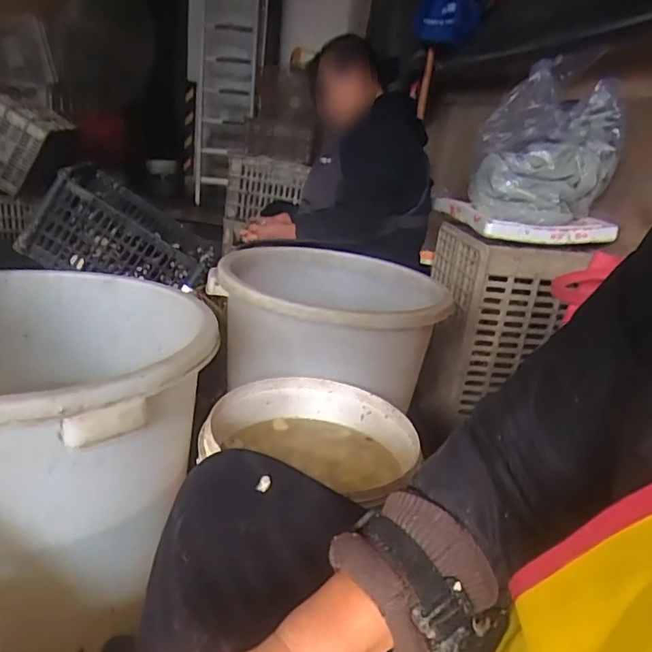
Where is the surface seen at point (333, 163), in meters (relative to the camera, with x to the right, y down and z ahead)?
(0.022, -0.450, 1.489)

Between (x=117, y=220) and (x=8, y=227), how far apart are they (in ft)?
4.597

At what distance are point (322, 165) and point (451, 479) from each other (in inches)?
53.97

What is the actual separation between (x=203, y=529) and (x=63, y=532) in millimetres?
219

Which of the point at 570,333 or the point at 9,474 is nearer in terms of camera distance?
the point at 570,333

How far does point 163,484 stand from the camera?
67.7 centimetres

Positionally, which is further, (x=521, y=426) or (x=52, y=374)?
(x=52, y=374)

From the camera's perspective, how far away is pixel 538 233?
47.29 inches

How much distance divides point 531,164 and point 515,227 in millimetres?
163

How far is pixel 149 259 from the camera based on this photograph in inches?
60.81

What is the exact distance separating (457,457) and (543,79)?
1223mm

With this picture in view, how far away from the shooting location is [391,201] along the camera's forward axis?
58.08 inches

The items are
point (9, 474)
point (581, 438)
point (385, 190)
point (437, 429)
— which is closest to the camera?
point (581, 438)

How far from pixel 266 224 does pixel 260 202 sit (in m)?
1.048

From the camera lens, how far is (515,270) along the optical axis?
1.257 metres

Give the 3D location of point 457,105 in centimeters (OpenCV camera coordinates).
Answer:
(53.5, -89.8, 219.2)

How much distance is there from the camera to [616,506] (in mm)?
191

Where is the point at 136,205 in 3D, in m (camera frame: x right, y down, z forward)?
(-0.596, -0.380, 1.696)

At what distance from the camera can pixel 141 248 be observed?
4.960ft

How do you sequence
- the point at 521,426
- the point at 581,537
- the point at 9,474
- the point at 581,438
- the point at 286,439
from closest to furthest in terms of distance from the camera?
the point at 581,537 → the point at 581,438 → the point at 521,426 → the point at 9,474 → the point at 286,439

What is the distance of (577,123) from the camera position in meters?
1.258

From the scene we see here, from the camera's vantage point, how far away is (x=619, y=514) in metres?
0.189

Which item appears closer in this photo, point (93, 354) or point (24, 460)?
point (24, 460)
